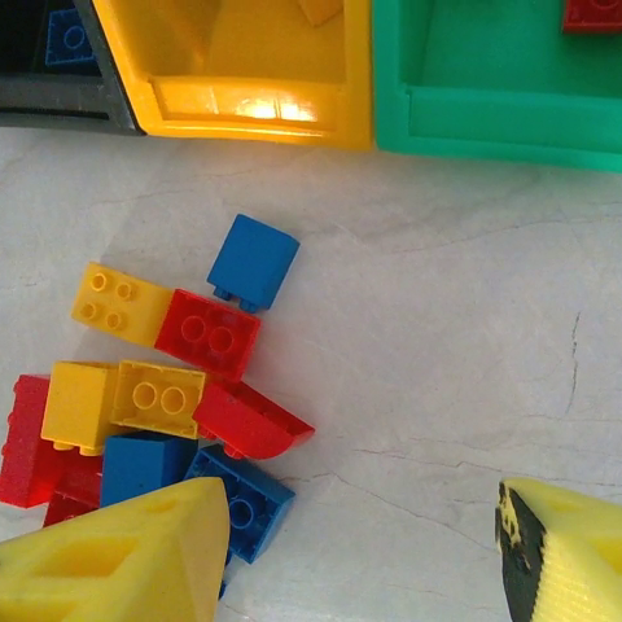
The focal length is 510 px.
<question>Would turning the camera to the left make the black bin near x=36, y=96 drift toward the edge of the frame?</question>
<answer>No</answer>
<question>Turning the camera which way, left or right, would succeed in moving the black bin near x=36, y=96 toward the centre of the frame?</question>
<answer>Left</answer>
<question>For someone facing the lens head-on, which arm, left or right, would have to reach across their body to touch the green bin near x=526, y=130?</question>
<answer>Right</answer>
<question>If the blue lego near x=68, y=36 were slid sideways to the farther side edge of the photo, which edge would it reach, right or left?</question>
<answer>Right</answer>
